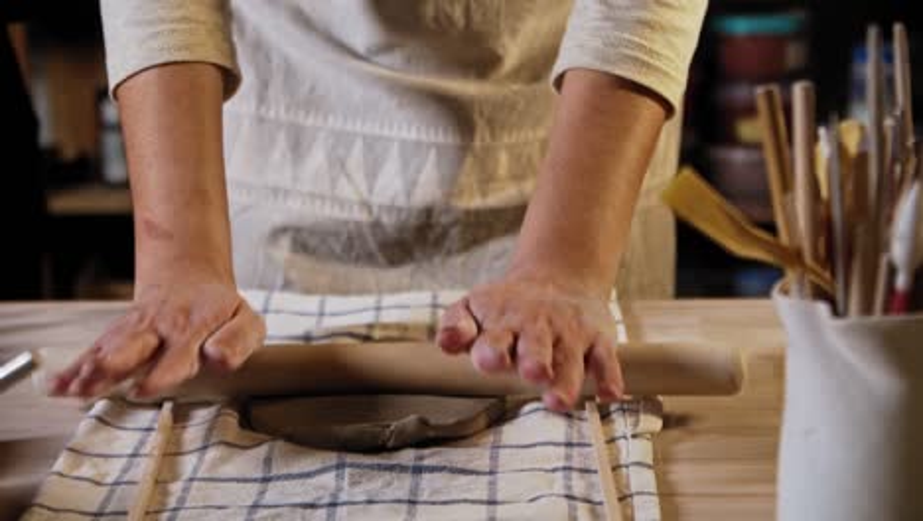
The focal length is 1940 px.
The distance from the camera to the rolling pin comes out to 1.30 m.
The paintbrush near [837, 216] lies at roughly 1.01 m from the camera.
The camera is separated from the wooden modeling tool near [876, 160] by 1.00 m.
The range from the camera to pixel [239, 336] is 1.31 m.
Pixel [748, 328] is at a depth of 1.47 m.
